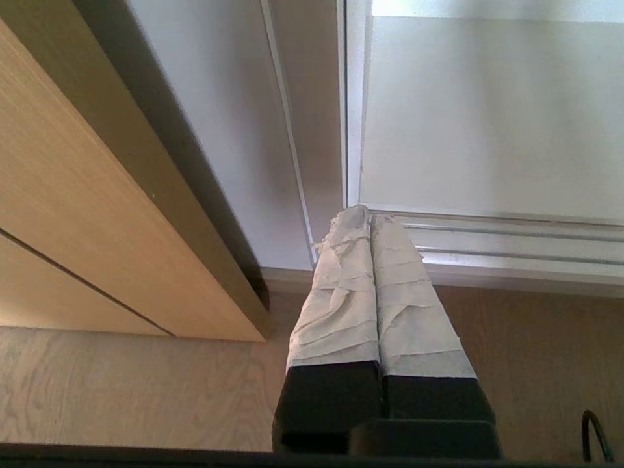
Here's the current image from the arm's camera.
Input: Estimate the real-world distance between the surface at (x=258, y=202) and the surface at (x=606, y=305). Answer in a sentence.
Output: From the surface at (x=258, y=202) to the surface at (x=606, y=305) it is 61.7 centimetres.
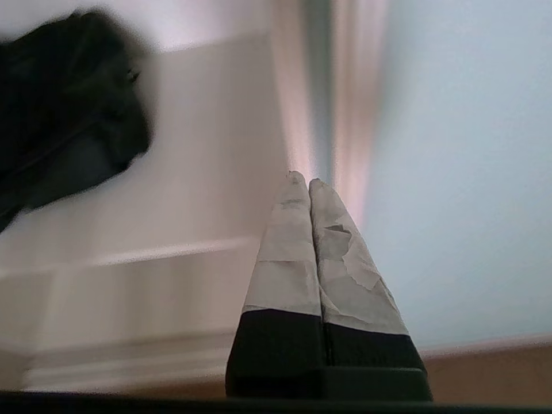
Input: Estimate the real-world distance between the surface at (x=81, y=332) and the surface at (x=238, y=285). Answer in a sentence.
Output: From the surface at (x=81, y=332) to the surface at (x=238, y=285) it is 42.1 centimetres.
